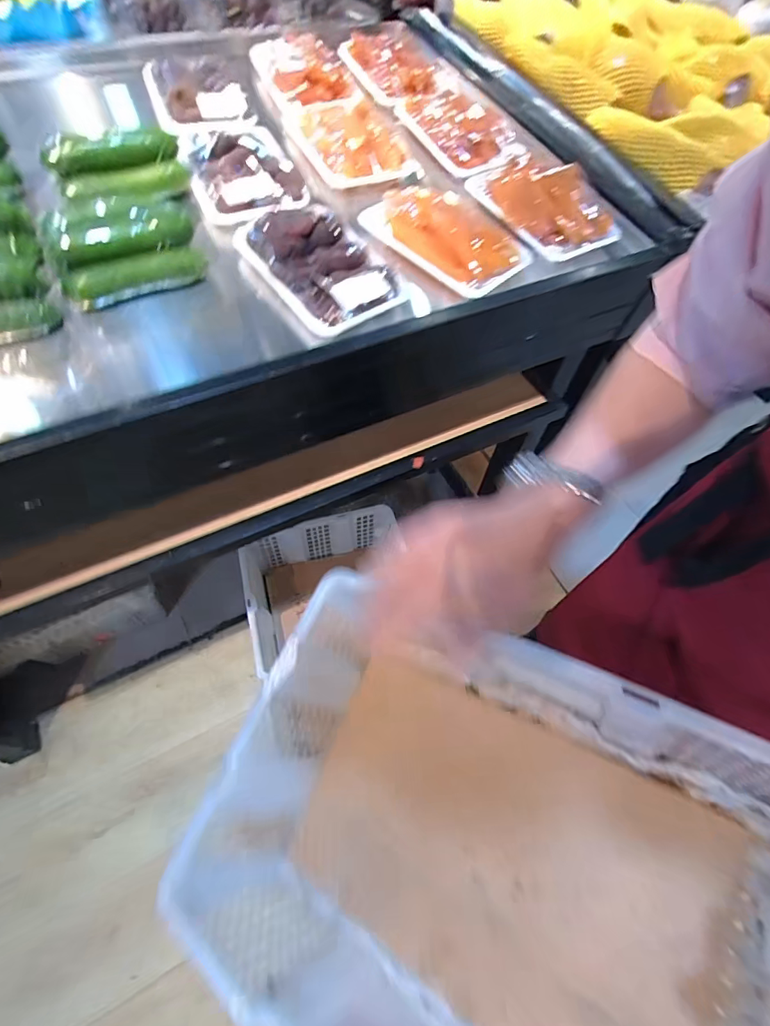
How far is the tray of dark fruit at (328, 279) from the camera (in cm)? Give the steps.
Edge pixels: (267, 212), (366, 321)
Physical size ≈ 15.5 cm
Size in pixels = sqrt((366 - 267)^2 + (321 - 212)^2) = 147 px
Focal length ≈ 460 px
Depth = focal length * physical size / size in pixels = 460 * 15.5 / 147 = 48.5 cm
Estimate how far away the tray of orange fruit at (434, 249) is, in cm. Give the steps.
Edge pixels: (384, 194), (508, 280)
Physical size ≈ 17.4 cm
Size in pixels = sqrt((508 - 384)^2 + (280 - 194)^2) = 151 px
Depth = focal length * physical size / size in pixels = 460 * 17.4 / 151 = 53.0 cm
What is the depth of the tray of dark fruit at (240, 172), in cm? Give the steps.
Edge pixels: (190, 181), (305, 182)
Physical size ≈ 14.0 cm
Size in pixels = sqrt((305 - 190)^2 + (182 - 181)^2) = 115 px
Depth = focal length * physical size / size in pixels = 460 * 14.0 / 115 = 56.0 cm
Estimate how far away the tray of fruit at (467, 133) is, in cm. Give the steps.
Edge pixels: (394, 110), (524, 150)
Physical size ≈ 18.8 cm
Size in pixels = sqrt((524 - 394)^2 + (150 - 110)^2) = 136 px
Depth = focal length * physical size / size in pixels = 460 * 18.8 / 136 = 63.6 cm
